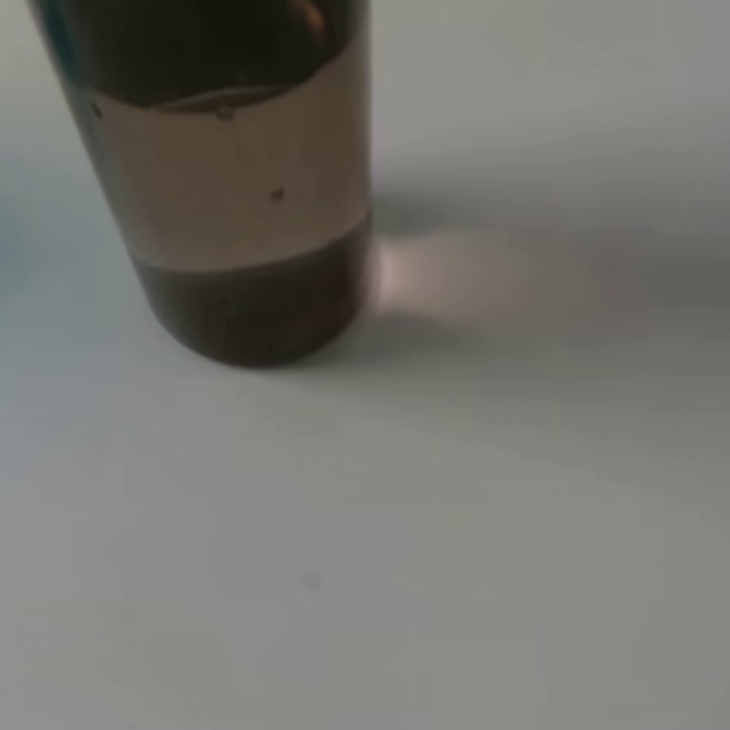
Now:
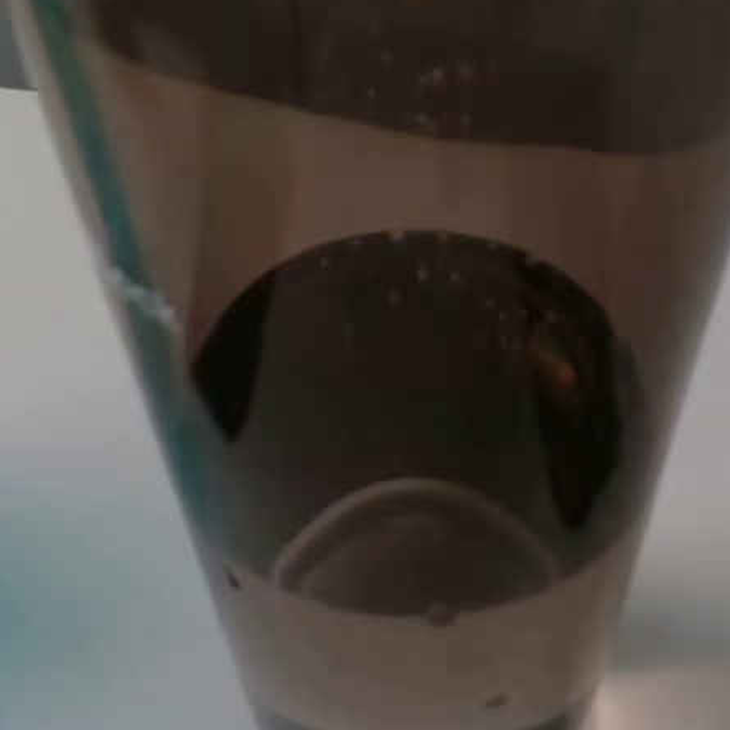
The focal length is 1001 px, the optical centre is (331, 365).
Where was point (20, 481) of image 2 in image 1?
out of view
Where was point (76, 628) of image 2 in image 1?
[2, 248]
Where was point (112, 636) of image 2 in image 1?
[31, 251]
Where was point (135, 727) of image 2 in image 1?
[58, 308]
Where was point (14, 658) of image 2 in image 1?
out of view
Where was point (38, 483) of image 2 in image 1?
out of view
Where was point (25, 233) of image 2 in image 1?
out of view
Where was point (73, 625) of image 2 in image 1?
out of view
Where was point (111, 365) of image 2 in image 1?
out of view
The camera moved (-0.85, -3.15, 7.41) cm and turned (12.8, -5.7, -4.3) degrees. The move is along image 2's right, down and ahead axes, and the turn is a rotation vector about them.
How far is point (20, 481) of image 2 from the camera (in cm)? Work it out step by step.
Same point in image 1: out of view, so can't triangulate
Depth by eye ~ 24.9 cm
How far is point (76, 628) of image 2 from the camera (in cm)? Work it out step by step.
Same point in image 1: (2, 248)
Lens distortion: small
With the camera's turn undone = (2, 248) rotated by (-12.8, 5.7, 4.3) degrees = (111, 453)
Shift in y = 453 - 628 = -175 px
Pixels from centre = 453 - 365 = 88 px
Depth = (focal length * move down - pixels from centre * move ahead) / shift = (1001 * (-3.15) - 88 * 7.41) / (-175) = (-3153.15 - 652.08) / (-175) = -3805.23 / (-175) = 21.7 cm
